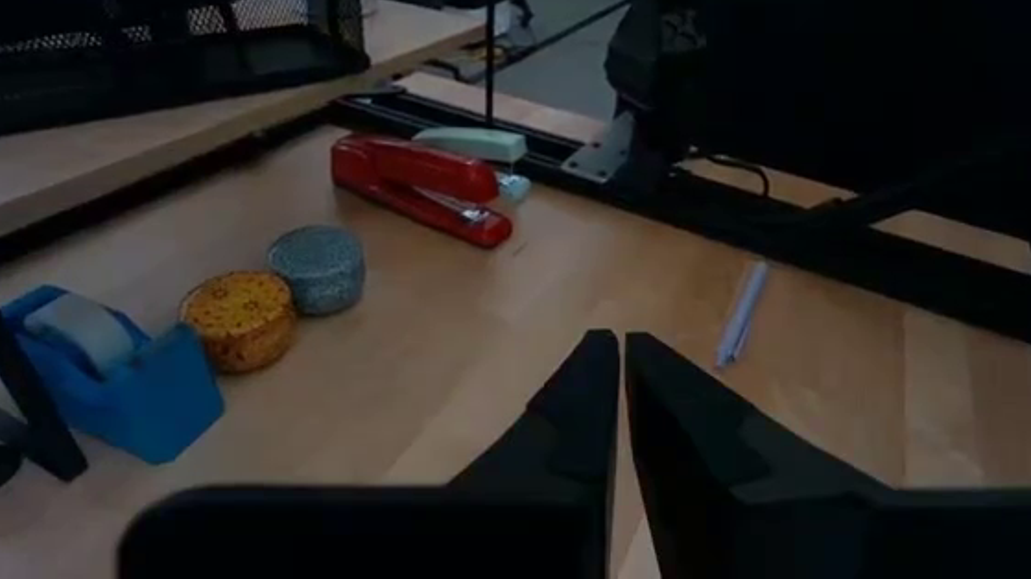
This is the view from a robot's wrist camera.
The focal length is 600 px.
[request] Determine whether the blue patterned round tin located at (314, 255) must move left or right to become horizontally centred in the image.
[reply] right
[request] Is the measured width of the red stapler below 3.6 centimetres? Yes or no?
[reply] no
[request] For the blue patterned round tin located at (314, 255) to reach the location of the red stapler located at (430, 183), what distances along the camera's left/right, up/down and forward/back are needed? [cm]
[reply] 5.7 centimetres to the right / 6.1 centimetres up / 10.2 centimetres forward
